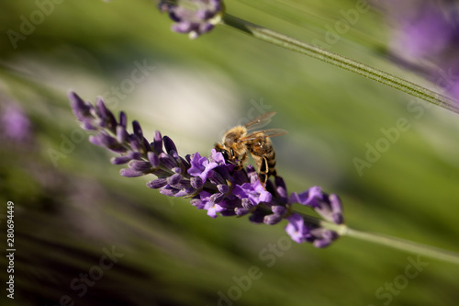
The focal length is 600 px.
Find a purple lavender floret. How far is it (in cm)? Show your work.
Location: (207, 176)
Edge pixels: (74, 114), (337, 233)
Size in the image = √((337 − 74)² + (233 − 114)²) = 289 px
True size ≈ 5.1 cm
Distance = focal length × true size ÷ size in the image = 600 × 5.1 ÷ 289 = 10.6 cm
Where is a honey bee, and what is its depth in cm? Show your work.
Location: (251, 145)
Edge pixels: (226, 132), (274, 158)
Size in the image = √((274 − 226)² + (158 − 132)²) = 55 px
True size ≈ 1.1 cm
Distance = focal length × true size ÷ size in the image = 600 × 1.1 ÷ 55 = 12.0 cm
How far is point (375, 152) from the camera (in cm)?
16.0
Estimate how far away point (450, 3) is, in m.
0.136
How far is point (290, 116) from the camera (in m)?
0.168
